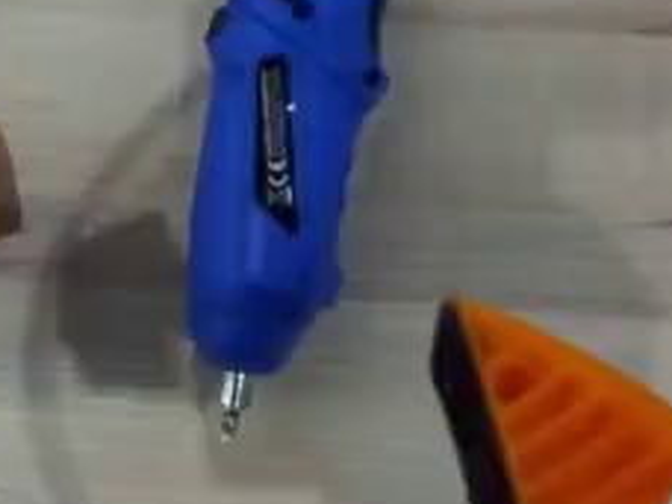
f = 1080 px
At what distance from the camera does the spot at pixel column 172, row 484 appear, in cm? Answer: About 37.0 centimeters from the camera.
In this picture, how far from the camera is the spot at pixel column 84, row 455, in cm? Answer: 36.6 centimeters from the camera.
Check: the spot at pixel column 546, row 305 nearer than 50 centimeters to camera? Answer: Yep
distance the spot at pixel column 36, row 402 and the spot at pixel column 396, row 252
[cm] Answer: It's about 13.3 centimeters.
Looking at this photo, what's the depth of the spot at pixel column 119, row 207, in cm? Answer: 35.9 centimeters from the camera.
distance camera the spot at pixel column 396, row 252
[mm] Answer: Roughly 369 millimeters.
